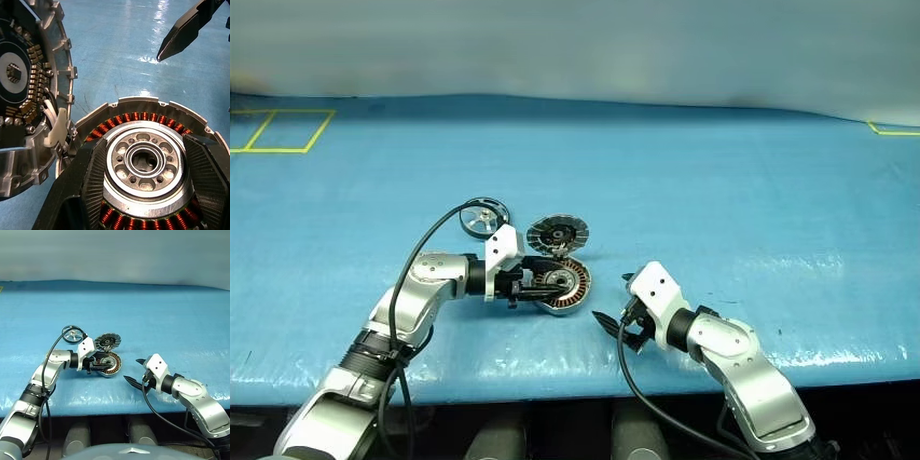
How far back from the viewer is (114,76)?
0.21m

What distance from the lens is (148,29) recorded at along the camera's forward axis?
0.970ft

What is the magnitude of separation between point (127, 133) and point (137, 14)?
0.967 feet

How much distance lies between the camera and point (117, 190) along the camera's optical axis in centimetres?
9.1

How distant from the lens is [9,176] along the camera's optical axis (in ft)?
0.22

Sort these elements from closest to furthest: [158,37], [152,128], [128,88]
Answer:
1. [152,128]
2. [128,88]
3. [158,37]

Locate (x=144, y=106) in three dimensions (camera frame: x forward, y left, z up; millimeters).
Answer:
(126, -20, 6)

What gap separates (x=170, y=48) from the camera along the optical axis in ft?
0.49

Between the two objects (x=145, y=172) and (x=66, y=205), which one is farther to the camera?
(x=145, y=172)

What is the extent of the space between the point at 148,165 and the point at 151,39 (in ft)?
0.72

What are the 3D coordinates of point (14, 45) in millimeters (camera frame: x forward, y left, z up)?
(75, 39, 27)

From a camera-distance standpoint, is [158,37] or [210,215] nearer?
[210,215]

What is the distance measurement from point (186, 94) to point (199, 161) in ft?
0.44

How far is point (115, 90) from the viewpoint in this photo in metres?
0.20

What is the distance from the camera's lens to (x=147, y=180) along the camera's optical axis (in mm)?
94

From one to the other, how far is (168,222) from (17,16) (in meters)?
0.10

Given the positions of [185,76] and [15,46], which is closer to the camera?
[15,46]

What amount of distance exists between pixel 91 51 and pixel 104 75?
0.165ft

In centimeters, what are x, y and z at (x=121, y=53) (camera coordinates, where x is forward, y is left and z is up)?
(24.1, -0.8, 7.8)

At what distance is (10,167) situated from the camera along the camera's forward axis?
0.07 meters

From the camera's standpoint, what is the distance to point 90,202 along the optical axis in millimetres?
68

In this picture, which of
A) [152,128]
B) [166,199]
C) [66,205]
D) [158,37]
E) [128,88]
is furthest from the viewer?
[158,37]
